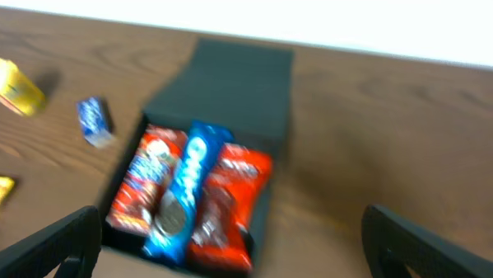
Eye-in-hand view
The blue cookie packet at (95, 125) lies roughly 40.1 cm from the fingertips.
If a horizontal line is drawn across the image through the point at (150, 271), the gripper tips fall above it.
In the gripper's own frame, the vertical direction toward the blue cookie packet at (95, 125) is down.
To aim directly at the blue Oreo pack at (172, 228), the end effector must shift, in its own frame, down.
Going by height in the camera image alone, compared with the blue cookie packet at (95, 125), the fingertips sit lower.
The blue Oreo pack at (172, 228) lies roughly 22.4 cm from the fingertips.
